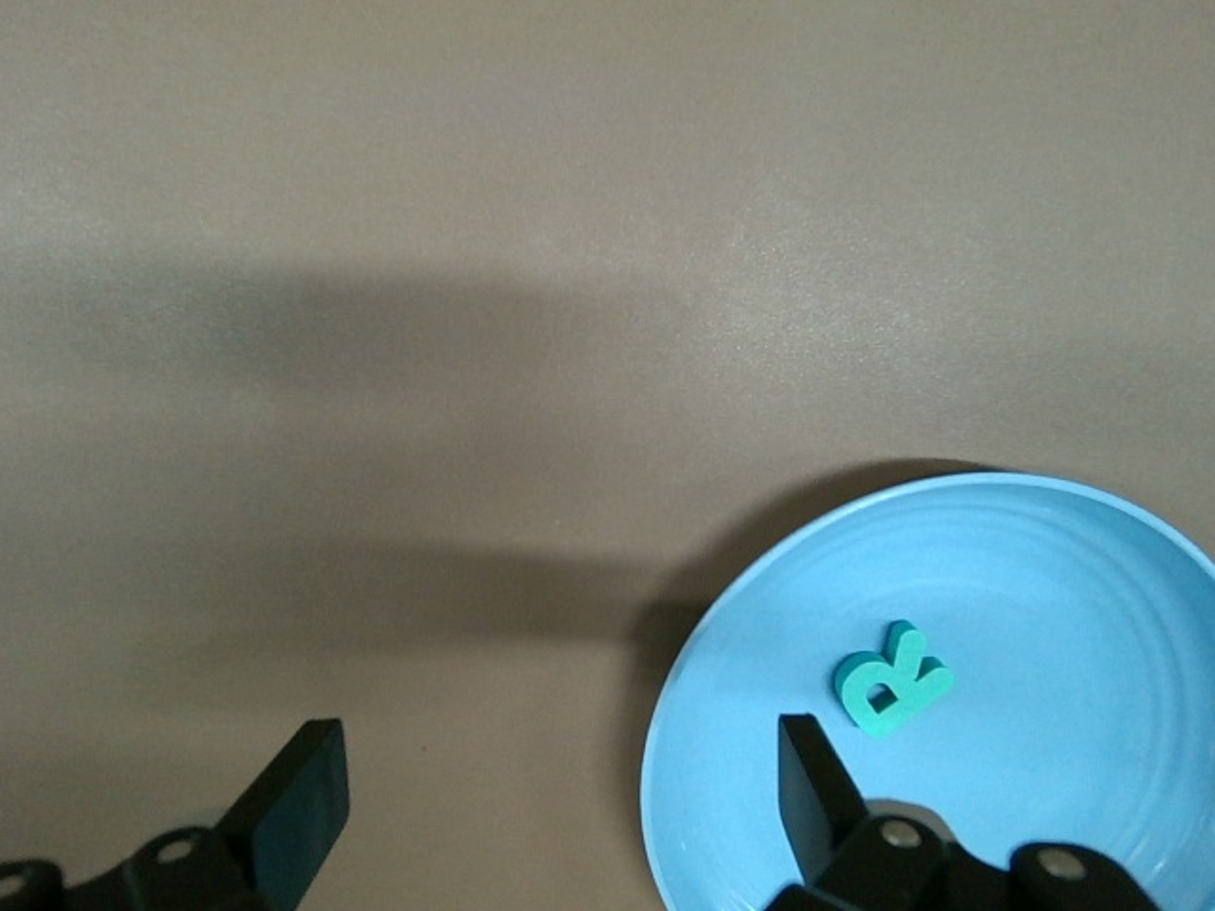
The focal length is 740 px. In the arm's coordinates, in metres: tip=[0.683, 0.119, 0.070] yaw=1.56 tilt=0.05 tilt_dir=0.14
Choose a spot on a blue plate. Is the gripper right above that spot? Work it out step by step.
Blue plate: at (1065, 606)
Going straight down, the gripper lands at: (574, 605)
Gap right in the image: about 0.159 m
Gap up in the image: about -0.002 m
Image right, in the arm's axes = (cos(yaw), sin(yaw)) = (cos(1.56), sin(1.56)) = (0.011, 1.000)
Image up, in the arm's axes = (-sin(yaw), cos(yaw)) = (-1.000, 0.011)
Move = gap right * image right + gap up * image up = 0.159 * (0.011, 1.000) + (-0.002) * (-1.000, 0.011) = (0.004, 0.159) m
Goal = tip + move = (0.683, 0.119) + (0.004, 0.159) = (0.687, 0.278) m
Distance to move = sqrt(0.004^2 + 0.159^2) = 0.159 m
Lined up (within 0.02 m)? 0.159 >= 0.02, so no
